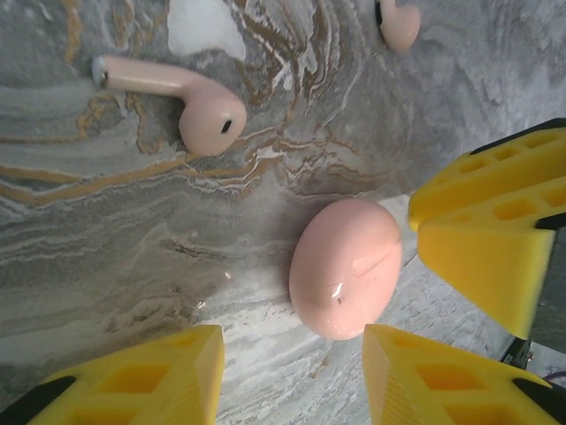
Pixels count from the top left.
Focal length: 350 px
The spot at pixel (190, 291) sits 0.10 metres from the camera.
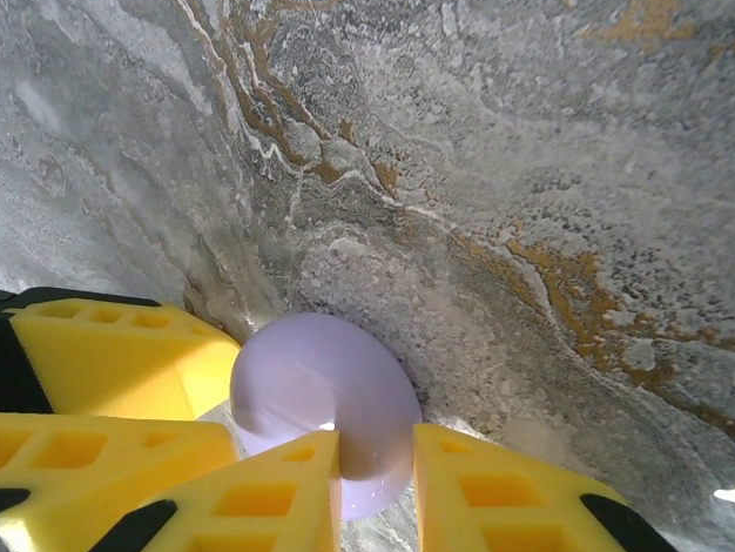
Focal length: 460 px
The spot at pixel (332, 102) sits 0.09 metres from the camera.
